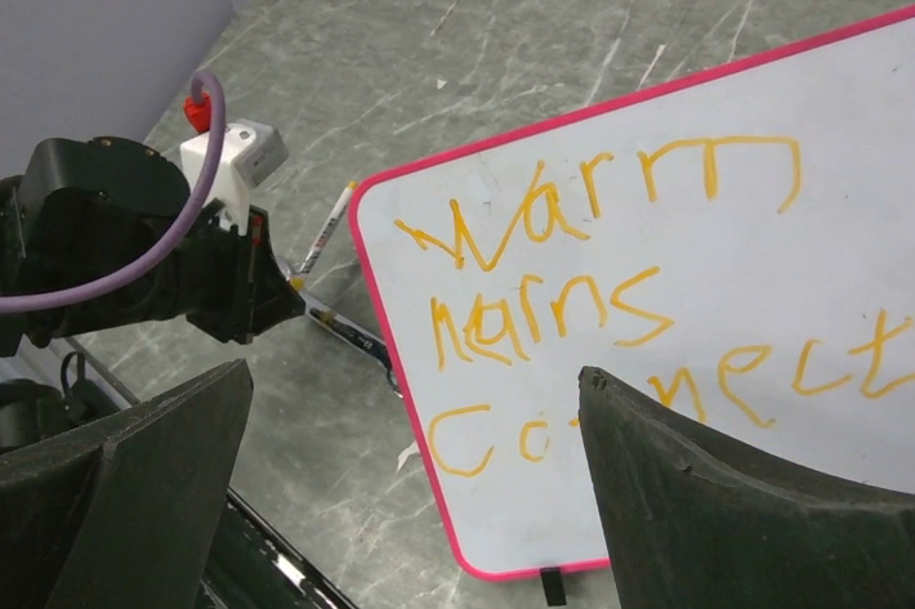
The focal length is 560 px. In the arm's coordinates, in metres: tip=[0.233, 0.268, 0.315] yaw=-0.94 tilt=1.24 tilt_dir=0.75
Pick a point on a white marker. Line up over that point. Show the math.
White marker: pixel (306, 267)
Where the gripper would land: (544, 455)
Error right in the picture: about -0.204 m
Error up in the picture: about 0.171 m
Picture right, in the arm's axes = (cos(yaw), sin(yaw)) = (cos(-0.94), sin(-0.94)) = (0.590, -0.808)
Picture up, in the arm's axes = (-sin(yaw), cos(yaw)) = (0.808, 0.590)
Move = error right * picture right + error up * picture up = -0.204 * (0.590, -0.808) + 0.171 * (0.808, 0.590) = (0.018, 0.266) m
Target = tip + move = (0.233, 0.268) + (0.018, 0.266) = (0.251, 0.534) m
Distance to move = sqrt(0.018^2 + 0.266^2) = 0.267 m
Lined up already (within 0.02 m)? 0.267 >= 0.02, so no
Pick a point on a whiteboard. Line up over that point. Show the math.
Whiteboard: pixel (733, 206)
Where the gripper would land: (544, 455)
Error right in the picture: about 0.119 m
Error up in the picture: about 0.121 m
Picture right, in the arm's axes = (cos(yaw), sin(yaw)) = (cos(-0.94), sin(-0.94)) = (0.590, -0.808)
Picture up, in the arm's axes = (-sin(yaw), cos(yaw)) = (0.808, 0.590)
Move = error right * picture right + error up * picture up = 0.119 * (0.590, -0.808) + 0.121 * (0.808, 0.590) = (0.168, -0.025) m
Target = tip + move = (0.233, 0.268) + (0.168, -0.025) = (0.401, 0.243) m
Distance to move = sqrt(0.168^2 + (-0.025)^2) = 0.170 m
Lined up already (within 0.02 m)? 0.170 >= 0.02, so no
